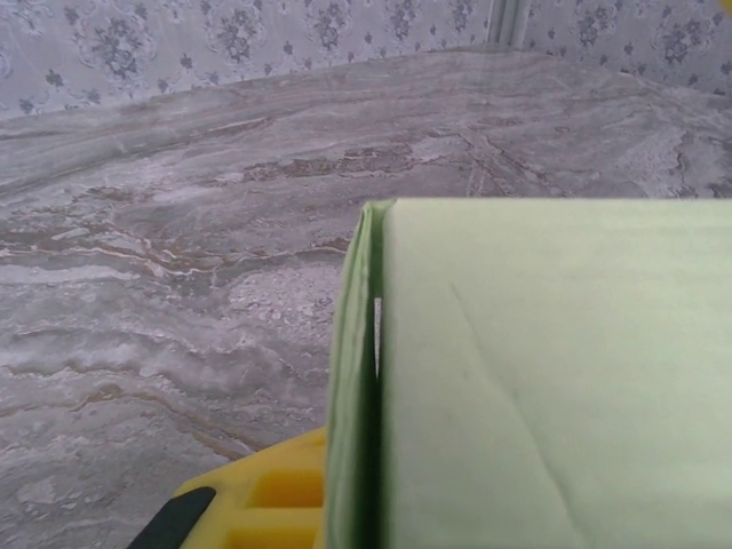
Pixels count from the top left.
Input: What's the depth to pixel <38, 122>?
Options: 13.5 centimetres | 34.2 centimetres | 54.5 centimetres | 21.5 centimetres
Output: 34.2 centimetres
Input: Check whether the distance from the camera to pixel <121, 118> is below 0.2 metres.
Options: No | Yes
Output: No
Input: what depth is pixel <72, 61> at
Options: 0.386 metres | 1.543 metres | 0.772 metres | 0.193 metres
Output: 0.386 metres
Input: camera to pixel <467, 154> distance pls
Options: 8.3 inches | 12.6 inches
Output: 12.6 inches
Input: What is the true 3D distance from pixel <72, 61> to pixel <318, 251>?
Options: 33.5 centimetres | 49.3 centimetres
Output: 33.5 centimetres
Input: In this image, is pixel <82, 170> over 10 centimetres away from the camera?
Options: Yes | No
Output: Yes
